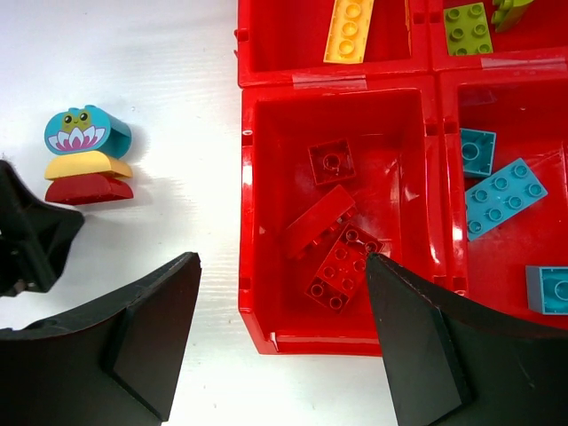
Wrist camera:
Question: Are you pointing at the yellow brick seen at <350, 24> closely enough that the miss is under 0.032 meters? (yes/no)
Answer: no

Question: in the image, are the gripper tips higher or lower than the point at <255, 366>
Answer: higher

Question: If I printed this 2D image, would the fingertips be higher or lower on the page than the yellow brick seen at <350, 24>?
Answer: lower

